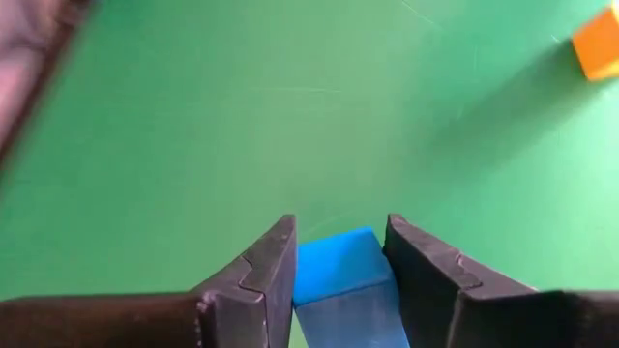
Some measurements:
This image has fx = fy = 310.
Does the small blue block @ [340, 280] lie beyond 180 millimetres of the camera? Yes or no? no
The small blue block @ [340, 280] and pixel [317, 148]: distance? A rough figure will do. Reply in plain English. Close to 111 millimetres.
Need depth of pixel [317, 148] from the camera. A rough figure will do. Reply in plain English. Looks like 190 millimetres.
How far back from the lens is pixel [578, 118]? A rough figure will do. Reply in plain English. 182 millimetres.
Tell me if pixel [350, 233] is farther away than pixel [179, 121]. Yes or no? no
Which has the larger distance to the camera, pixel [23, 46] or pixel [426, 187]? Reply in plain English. Pixel [23, 46] is further.
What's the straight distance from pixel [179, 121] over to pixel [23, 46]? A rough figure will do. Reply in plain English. I get 130 millimetres.
